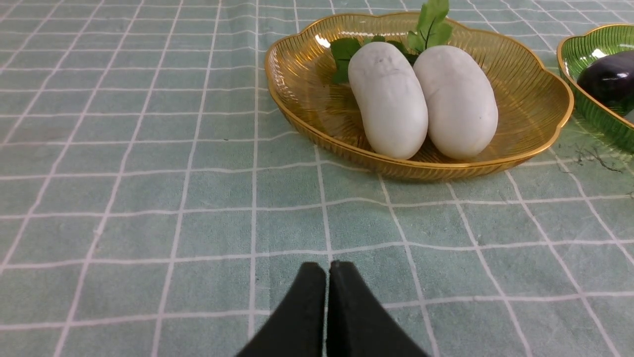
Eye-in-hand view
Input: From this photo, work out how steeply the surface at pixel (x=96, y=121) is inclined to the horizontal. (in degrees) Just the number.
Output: 0
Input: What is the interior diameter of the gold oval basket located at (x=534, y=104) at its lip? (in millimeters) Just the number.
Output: 227
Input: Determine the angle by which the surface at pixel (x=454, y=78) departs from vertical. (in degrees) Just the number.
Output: 73
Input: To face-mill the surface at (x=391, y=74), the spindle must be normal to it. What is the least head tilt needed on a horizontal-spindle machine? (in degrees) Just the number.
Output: 76
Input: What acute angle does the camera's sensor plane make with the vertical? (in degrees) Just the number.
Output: 41
